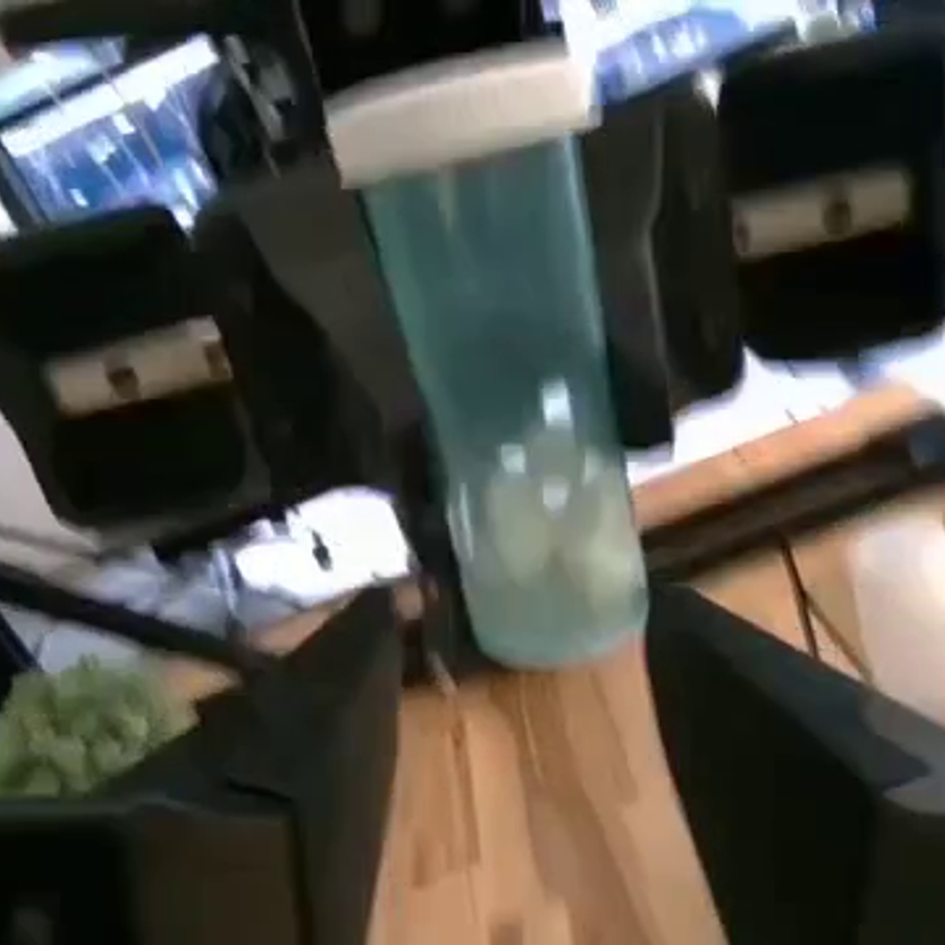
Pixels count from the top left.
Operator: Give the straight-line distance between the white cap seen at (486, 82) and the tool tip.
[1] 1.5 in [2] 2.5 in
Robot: 2
